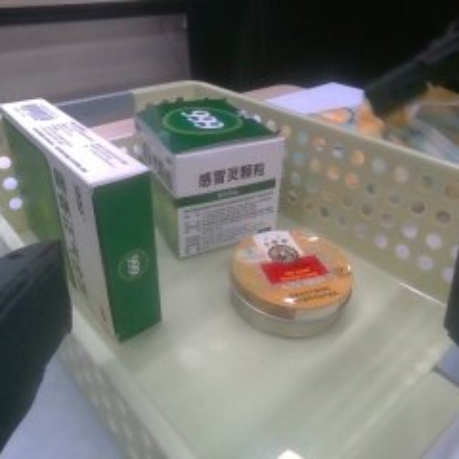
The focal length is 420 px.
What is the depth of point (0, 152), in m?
0.278
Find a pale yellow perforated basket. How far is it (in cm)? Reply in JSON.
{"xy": [209, 389], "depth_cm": 19.8}
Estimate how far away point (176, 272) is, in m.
0.268
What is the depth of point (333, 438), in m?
0.179
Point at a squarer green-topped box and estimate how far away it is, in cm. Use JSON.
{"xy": [211, 150], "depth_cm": 24.8}
